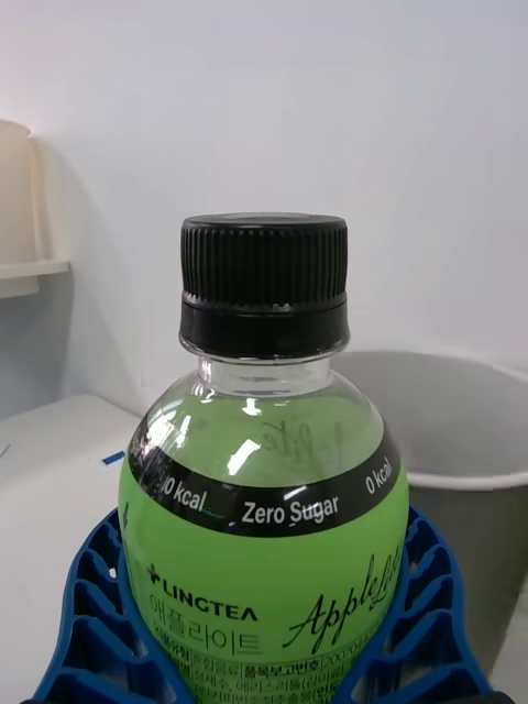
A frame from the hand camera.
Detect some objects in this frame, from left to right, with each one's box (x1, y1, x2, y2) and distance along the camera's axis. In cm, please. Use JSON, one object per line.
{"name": "small blue plastic piece", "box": [102, 451, 125, 465], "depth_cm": 64.8}
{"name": "gray bin", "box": [333, 351, 528, 673], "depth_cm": 36.0}

